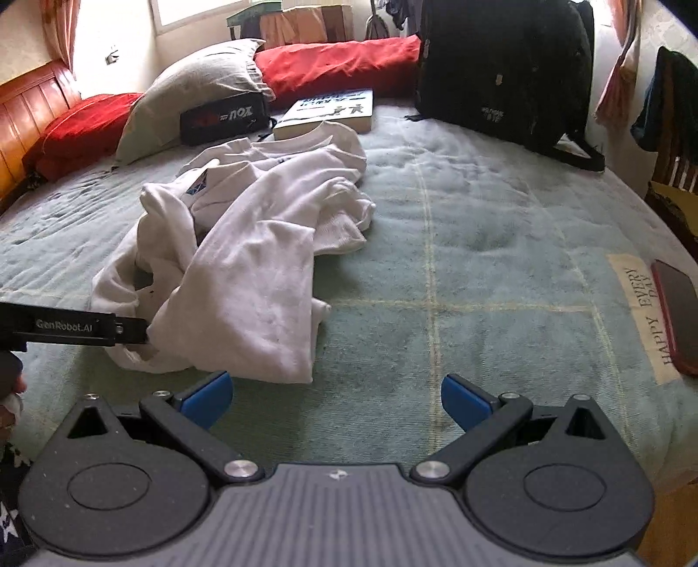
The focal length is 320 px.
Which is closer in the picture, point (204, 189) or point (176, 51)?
point (204, 189)

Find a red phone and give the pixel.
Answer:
(679, 314)

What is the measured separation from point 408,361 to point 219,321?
124 mm

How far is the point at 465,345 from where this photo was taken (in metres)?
0.216

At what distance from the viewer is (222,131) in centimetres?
60.2

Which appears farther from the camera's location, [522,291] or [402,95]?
[402,95]

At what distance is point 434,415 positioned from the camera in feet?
0.615

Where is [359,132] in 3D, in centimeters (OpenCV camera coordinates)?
(3.7, -29.2, 51.3)

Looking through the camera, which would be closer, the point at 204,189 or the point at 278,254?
the point at 278,254

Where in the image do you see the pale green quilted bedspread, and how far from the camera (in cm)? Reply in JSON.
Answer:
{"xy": [480, 244], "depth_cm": 28.6}

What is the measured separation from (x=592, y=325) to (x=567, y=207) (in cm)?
20.0

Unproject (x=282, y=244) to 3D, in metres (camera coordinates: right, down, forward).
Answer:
(-0.040, -0.040, 0.229)

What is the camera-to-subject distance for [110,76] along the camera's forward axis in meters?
1.348

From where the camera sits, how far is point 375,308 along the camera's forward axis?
9.52 inches

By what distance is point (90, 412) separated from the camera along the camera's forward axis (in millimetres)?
67

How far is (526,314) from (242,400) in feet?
0.726

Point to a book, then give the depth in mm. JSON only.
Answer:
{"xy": [327, 114], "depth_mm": 555}

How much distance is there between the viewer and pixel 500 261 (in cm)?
27.0

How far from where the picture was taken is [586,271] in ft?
0.830

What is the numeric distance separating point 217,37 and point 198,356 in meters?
2.628

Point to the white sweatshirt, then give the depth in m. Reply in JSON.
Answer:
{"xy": [244, 244], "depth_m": 0.219}
